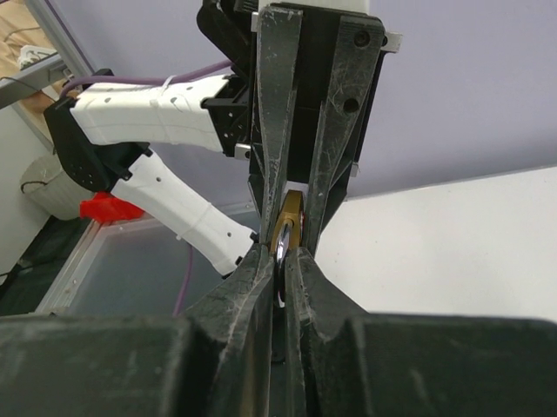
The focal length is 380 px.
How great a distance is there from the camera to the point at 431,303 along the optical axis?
554mm

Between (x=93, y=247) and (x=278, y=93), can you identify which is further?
(x=93, y=247)

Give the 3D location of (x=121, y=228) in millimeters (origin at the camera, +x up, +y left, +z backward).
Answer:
(-49, 391, -942)

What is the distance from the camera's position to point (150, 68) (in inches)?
26.13

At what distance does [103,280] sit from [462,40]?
838mm

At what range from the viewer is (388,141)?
719mm

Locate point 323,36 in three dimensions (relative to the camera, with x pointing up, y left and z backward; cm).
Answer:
(8.5, -2.2, -18.3)

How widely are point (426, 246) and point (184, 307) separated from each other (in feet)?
1.46

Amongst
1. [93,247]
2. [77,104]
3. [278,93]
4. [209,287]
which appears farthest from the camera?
[93,247]

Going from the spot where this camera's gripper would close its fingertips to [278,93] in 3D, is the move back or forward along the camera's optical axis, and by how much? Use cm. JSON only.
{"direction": "forward", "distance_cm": 3.1}

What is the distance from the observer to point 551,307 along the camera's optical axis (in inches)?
19.47

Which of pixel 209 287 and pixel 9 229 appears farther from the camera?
pixel 9 229

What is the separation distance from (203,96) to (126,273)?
23.74 inches

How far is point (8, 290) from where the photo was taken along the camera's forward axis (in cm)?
214.8

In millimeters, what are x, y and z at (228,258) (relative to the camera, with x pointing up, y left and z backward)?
(-70, 69, -525)

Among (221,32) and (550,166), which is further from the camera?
(550,166)

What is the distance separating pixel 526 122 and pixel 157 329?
0.80 m

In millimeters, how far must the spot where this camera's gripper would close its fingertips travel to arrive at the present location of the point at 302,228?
33

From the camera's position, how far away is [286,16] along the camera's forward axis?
17.5cm

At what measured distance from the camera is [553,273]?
1.723 ft

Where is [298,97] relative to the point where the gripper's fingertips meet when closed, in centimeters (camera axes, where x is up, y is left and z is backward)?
(7.6, -1.0, -4.7)

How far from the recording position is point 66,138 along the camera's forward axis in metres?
0.42

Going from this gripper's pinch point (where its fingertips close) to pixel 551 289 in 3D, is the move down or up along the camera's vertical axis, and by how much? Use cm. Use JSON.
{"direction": "down", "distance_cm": 9.6}

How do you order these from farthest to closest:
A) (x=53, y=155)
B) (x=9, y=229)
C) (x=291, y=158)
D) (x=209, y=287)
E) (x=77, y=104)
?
(x=53, y=155), (x=9, y=229), (x=209, y=287), (x=77, y=104), (x=291, y=158)

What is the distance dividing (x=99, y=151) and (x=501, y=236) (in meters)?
0.60

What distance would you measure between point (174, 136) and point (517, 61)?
56.5cm

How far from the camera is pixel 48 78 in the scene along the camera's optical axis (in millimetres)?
791
